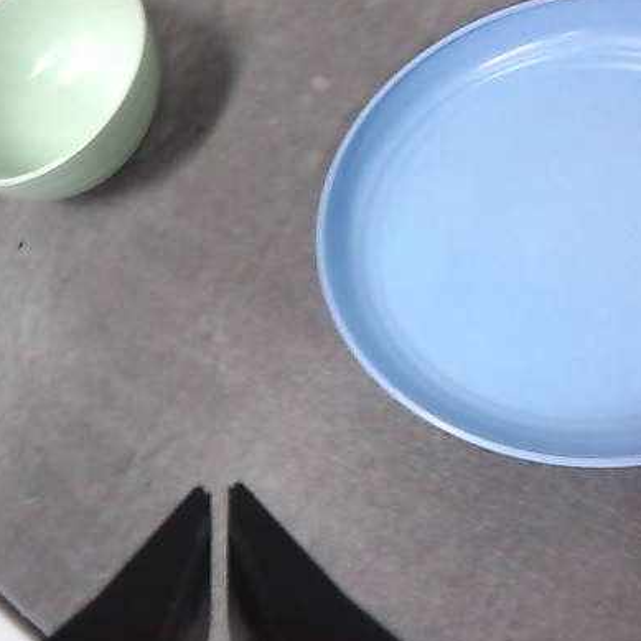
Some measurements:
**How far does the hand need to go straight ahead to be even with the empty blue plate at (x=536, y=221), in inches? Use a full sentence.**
In the pointing direction, the distance still to close between the jaws and the empty blue plate at (x=536, y=221) is 8.0 in.

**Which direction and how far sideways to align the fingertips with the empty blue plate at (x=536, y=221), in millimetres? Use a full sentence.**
The lateral move that lines the hand up with the empty blue plate at (x=536, y=221) is 134 mm to the right.

